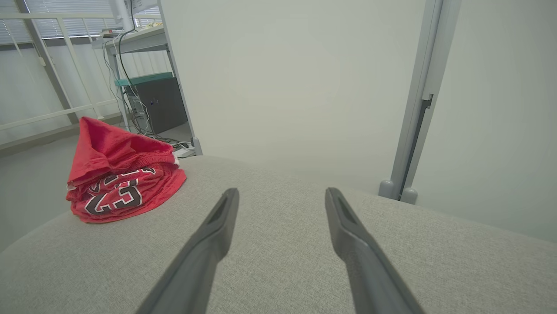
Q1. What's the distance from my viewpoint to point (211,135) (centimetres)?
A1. 108.2 cm

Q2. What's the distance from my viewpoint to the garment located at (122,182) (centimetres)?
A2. 36.7 cm

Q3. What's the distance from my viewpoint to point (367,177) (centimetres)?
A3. 70.4 cm

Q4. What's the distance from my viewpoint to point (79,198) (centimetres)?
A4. 37.5 cm

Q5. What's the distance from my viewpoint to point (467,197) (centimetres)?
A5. 54.4 cm

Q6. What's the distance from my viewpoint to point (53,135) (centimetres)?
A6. 222.6 cm

